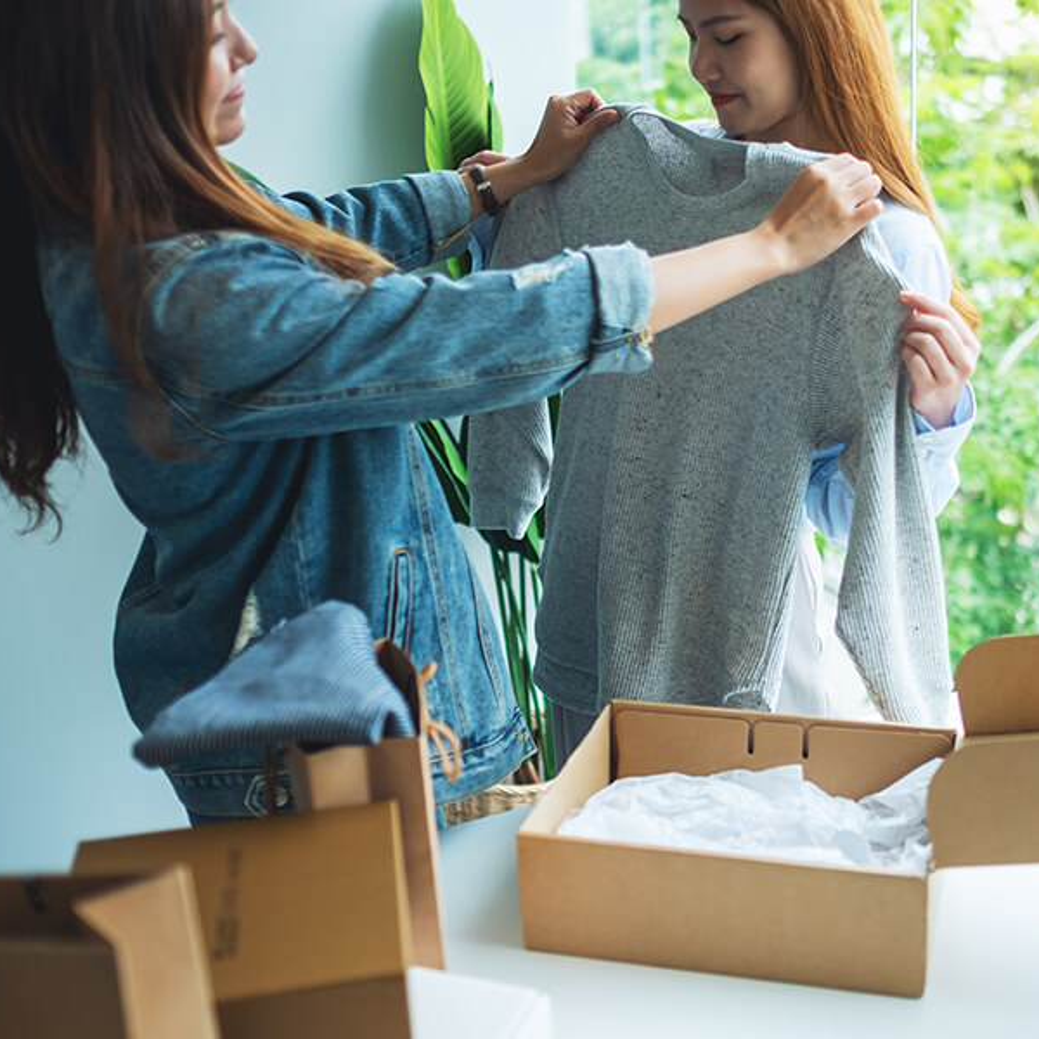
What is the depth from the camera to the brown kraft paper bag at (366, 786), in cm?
74.9
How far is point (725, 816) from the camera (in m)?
1.079
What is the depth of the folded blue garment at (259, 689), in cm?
69.7
